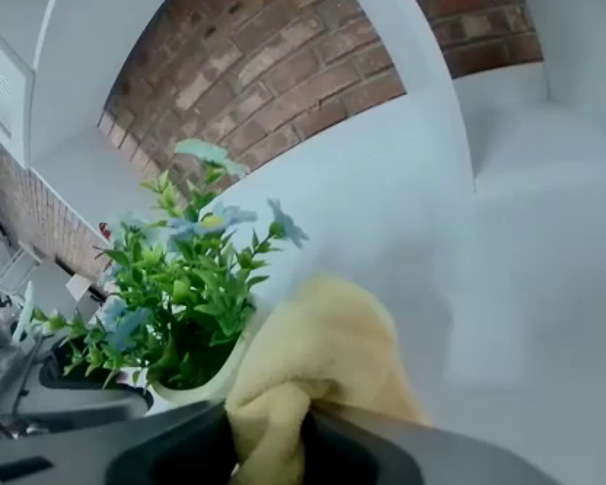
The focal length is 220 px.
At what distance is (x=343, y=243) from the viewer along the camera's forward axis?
287mm

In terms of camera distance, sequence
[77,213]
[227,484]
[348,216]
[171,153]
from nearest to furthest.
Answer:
[227,484] → [348,216] → [77,213] → [171,153]

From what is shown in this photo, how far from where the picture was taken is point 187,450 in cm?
4.5

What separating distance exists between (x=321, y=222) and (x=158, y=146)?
0.61 metres

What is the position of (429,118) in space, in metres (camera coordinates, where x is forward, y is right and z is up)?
(0.346, 0.214, 0.213)

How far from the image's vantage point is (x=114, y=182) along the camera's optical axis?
20.12 inches

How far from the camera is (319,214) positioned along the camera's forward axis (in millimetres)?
359

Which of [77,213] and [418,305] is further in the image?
[77,213]

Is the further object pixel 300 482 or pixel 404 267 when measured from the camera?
pixel 404 267

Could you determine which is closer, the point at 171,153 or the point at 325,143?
the point at 325,143

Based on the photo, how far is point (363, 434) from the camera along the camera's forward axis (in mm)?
54

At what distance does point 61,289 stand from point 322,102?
274.9cm

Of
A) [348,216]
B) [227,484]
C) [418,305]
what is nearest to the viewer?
[227,484]

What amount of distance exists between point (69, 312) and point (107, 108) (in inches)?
87.01

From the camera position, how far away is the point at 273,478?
6.0 cm

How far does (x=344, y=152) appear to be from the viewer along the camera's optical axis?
0.43 metres

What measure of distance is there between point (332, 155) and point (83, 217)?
2.047 feet

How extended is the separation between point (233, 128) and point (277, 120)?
0.12 m

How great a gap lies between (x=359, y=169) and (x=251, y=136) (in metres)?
0.32

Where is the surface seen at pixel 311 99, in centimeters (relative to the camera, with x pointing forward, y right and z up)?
(47.7, 2.6, 32.2)

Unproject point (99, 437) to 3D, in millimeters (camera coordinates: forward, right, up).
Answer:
(31, -59, -56)

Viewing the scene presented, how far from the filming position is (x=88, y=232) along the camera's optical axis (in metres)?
1.03

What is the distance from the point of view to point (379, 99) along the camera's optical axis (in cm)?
44.8
